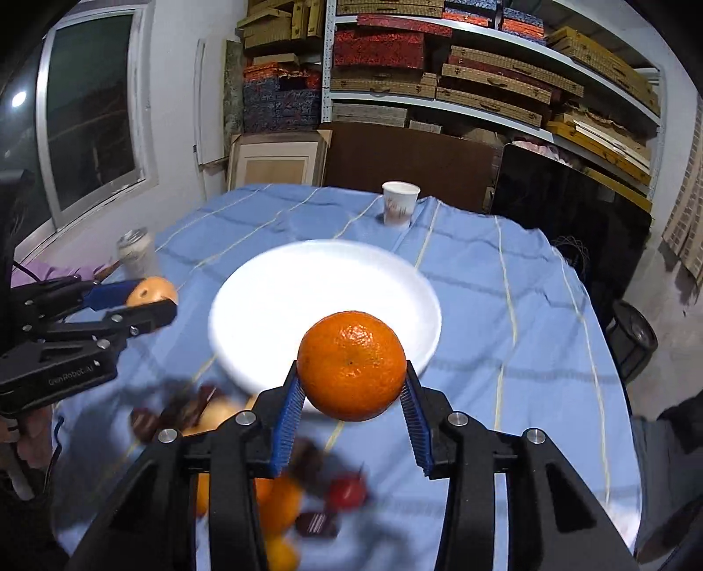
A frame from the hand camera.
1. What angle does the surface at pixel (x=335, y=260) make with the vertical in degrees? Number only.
58
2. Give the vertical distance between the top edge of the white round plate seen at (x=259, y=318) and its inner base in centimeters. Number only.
3
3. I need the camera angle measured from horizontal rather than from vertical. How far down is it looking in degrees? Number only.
38
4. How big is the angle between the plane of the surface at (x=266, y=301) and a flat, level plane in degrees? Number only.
7
